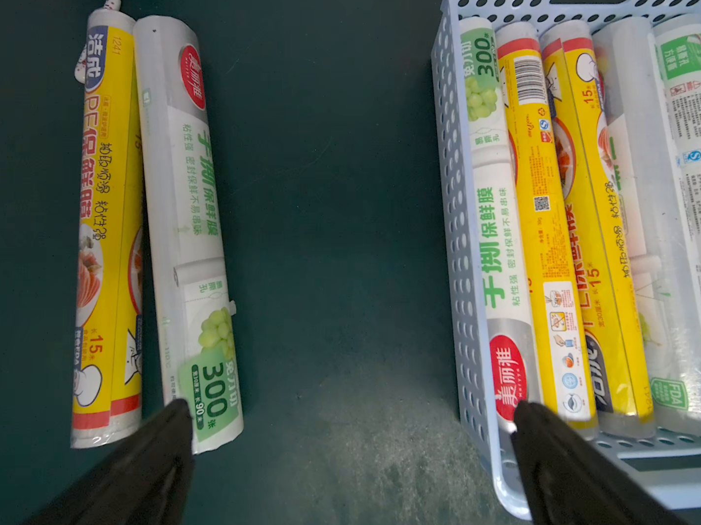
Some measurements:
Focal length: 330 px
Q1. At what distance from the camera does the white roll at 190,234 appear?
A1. 232 millimeters.

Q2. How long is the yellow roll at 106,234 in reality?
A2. 305 millimeters.

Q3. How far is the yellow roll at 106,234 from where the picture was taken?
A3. 239 millimeters.

